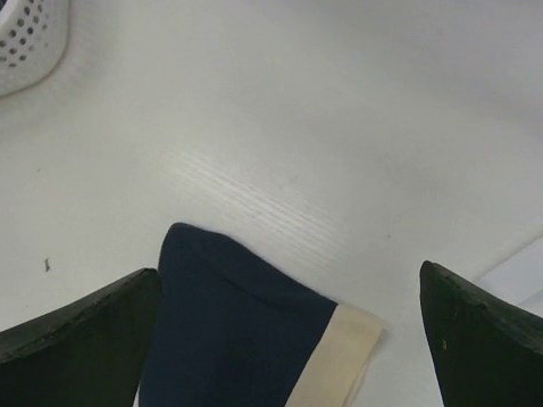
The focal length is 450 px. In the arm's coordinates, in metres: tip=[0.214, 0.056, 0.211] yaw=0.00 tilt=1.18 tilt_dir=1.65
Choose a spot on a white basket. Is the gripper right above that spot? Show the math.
White basket: pixel (18, 49)
Where the gripper would land: (345, 319)
Gap right in the image ≈ -0.270 m
Gap up in the image ≈ 0.230 m
Image right, in the arm's axes = (cos(yaw), sin(yaw)) = (cos(0.00), sin(0.00)) = (1.000, 0.000)
Image up, in the arm's axes = (-sin(yaw), cos(yaw)) = (0.000, 1.000)
Move = gap right × image right + gap up × image up = -0.270 × (1.000, 0.000) + 0.230 × (0.000, 1.000) = (-0.270, 0.230) m
New position = tip + move = (0.214, 0.056) + (-0.270, 0.230) = (-0.056, 0.286) m
Distance to move = √((-0.270)² + 0.230²) = 0.355 m
Lined up (within 0.02 m)? 0.355 ≥ 0.02, so no
